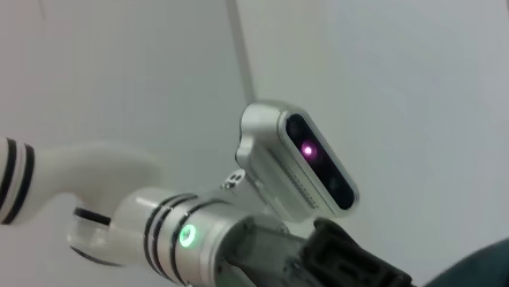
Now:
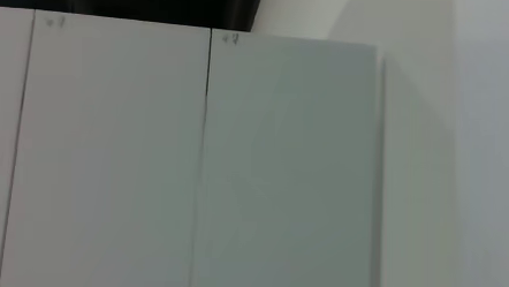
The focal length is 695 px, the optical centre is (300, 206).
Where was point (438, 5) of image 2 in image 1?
out of view
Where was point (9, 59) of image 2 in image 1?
out of view
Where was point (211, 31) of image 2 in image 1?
out of view
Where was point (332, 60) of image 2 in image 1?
out of view
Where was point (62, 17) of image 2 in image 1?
out of view
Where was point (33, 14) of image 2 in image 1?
out of view
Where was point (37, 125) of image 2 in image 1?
out of view
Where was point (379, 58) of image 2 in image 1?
out of view
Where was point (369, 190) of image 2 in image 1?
out of view
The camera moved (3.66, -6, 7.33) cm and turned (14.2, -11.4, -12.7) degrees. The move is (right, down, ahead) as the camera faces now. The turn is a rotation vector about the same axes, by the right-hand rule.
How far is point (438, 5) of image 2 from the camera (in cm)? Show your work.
In image 1: out of view, so can't triangulate
Estimated depth ≈ 122.4 cm
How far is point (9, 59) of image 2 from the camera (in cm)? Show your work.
In image 1: out of view, so can't triangulate
Estimated depth ≈ 153.3 cm
